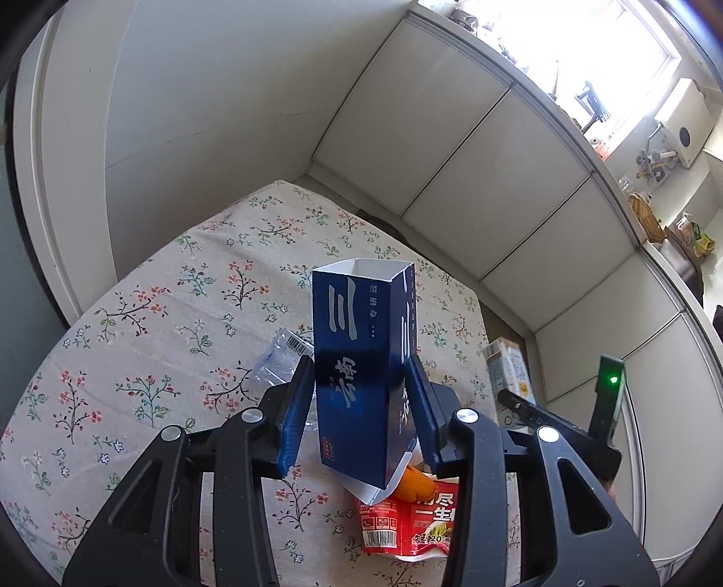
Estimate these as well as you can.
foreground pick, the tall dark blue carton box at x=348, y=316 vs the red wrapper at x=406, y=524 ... The tall dark blue carton box
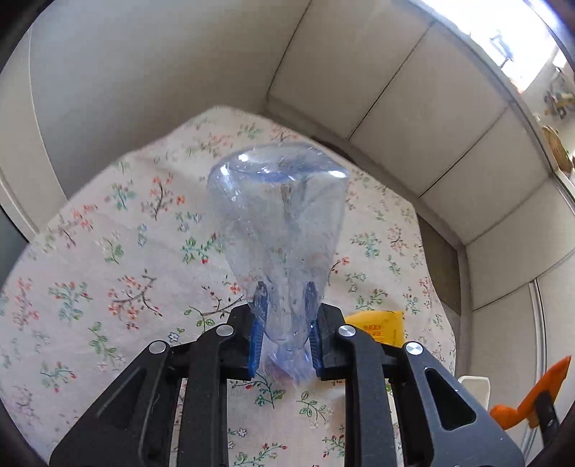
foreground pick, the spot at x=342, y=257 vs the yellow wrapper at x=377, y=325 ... The yellow wrapper at x=377, y=325
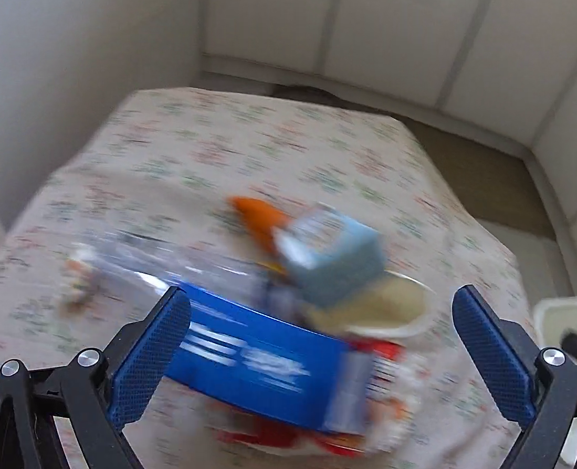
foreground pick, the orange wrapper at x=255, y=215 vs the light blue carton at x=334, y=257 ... The light blue carton
